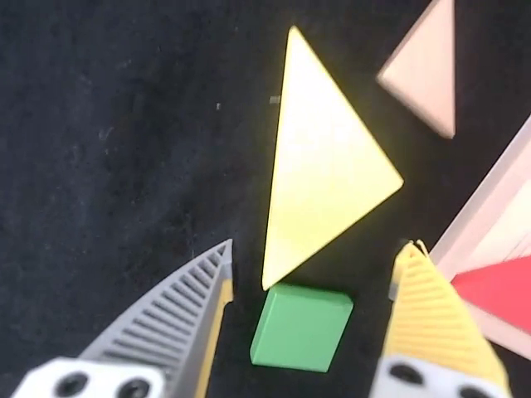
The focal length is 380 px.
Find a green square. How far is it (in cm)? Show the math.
Location: (300, 325)
Endpoints: (258, 322), (341, 336)
Span in pixels = sqrt((341 - 258)^2 + (336 - 322)^2) = 84 px
Physical span: about 3.4 cm
Distance from the camera = focal length * physical span / span in pixels = 380 * 3.4 / 84 = 15.4 cm
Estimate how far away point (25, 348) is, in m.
0.163
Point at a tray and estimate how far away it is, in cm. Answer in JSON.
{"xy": [489, 237], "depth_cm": 15.1}
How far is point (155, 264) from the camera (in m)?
0.151
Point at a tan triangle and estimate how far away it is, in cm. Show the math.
Location: (426, 70)
Endpoints: (380, 69), (454, 69)
Span in pixels = 454 - 380 = 74 px
Physical span: about 2.6 cm
Distance from the camera = focal length * physical span / span in pixels = 380 * 2.6 / 74 = 13.4 cm
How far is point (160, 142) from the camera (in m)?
0.135
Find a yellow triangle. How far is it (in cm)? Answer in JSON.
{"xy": [328, 165], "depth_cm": 13.5}
